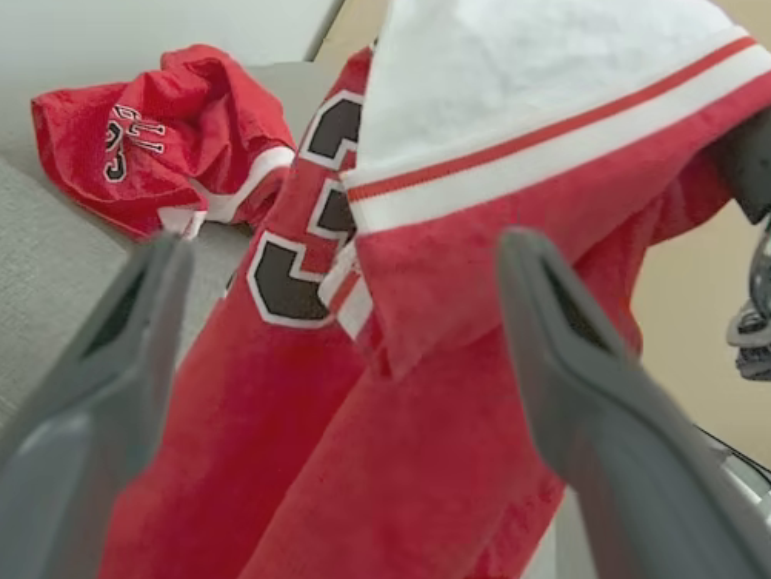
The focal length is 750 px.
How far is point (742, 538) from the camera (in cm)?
5.9
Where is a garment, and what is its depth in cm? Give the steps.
Location: (162, 148)
Edges: (61, 187), (280, 115)
Size in the image = √((280 − 61)² + (187 − 115)²) = 231 px
True size ≈ 14.4 cm
Depth = focal length × true size ÷ size in the image = 750 × 14.4 ÷ 231 = 46.8 cm
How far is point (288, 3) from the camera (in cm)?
143.7
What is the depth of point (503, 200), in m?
0.177
